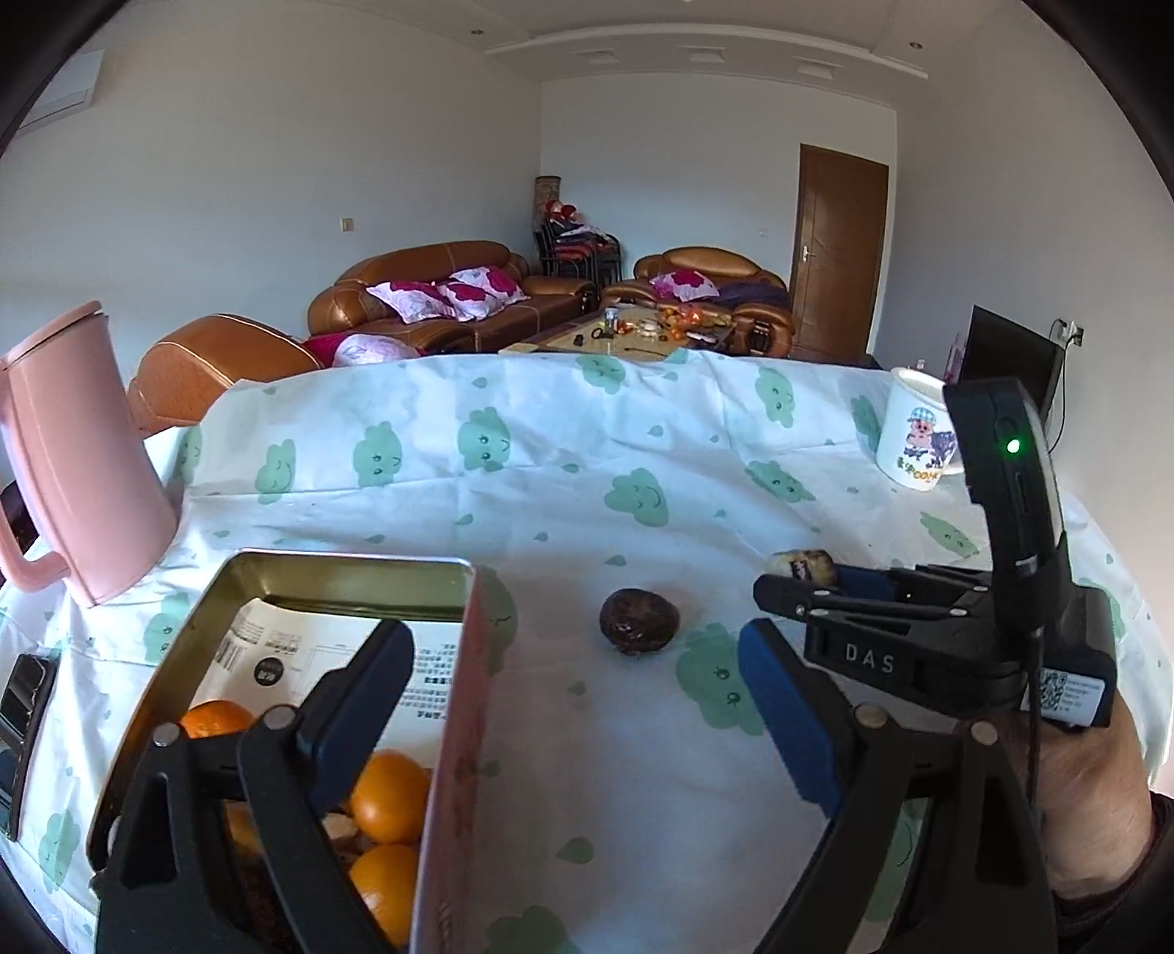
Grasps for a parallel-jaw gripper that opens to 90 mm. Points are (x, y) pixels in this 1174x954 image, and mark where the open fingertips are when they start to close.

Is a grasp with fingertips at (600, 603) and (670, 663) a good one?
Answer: Yes

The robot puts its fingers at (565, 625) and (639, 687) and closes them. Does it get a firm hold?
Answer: No

